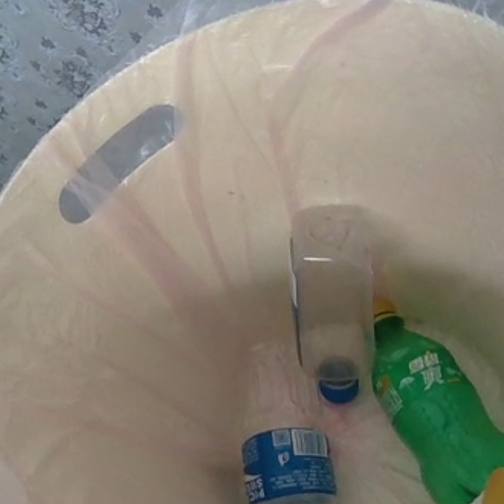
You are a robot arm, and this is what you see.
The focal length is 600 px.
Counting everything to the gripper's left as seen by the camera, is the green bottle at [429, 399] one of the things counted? no
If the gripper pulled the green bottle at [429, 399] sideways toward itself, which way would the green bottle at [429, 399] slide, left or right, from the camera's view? left
